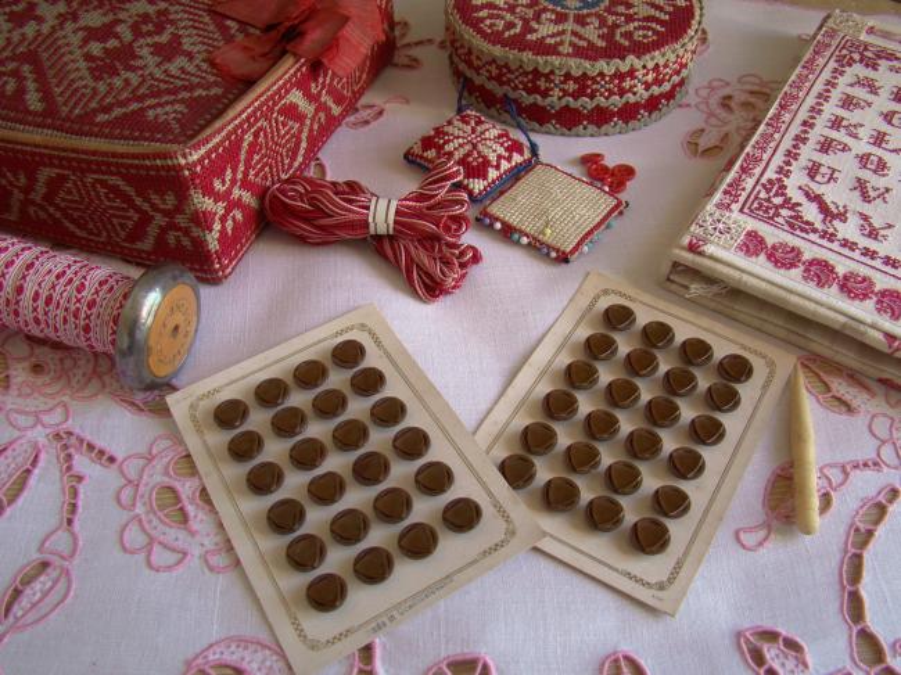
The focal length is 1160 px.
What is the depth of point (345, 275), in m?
0.455
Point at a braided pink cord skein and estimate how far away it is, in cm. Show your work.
Position in the image: (386, 223)
Edge pixels: (266, 196), (477, 248)
Span in the image = √((477 - 266)² + (248 - 196)²) = 217 px
Actual span ≈ 8.4 cm
Distance from the camera = focal length · actual span / span in the image = 1160 · 8.4 / 217 = 44.9 cm
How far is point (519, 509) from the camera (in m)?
0.389
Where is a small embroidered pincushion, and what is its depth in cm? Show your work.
Position in the image: (552, 212)
Edge pixels: (483, 209), (621, 212)
Span in the image = √((621 - 483)² + (212 - 209)²) = 138 px
Actual span ≈ 5.6 cm
Distance from the camera = focal length · actual span / span in the image = 1160 · 5.6 / 138 = 47.1 cm
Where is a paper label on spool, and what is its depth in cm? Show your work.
Position in the image: (172, 331)
Edge pixels: (158, 376), (186, 284)
Span in the image = √((186 - 158)² + (376 - 284)²) = 96 px
Actual span ≈ 3.4 cm
Distance from the camera = focal length · actual span / span in the image = 1160 · 3.4 / 96 = 41.1 cm
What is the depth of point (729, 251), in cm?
43.1
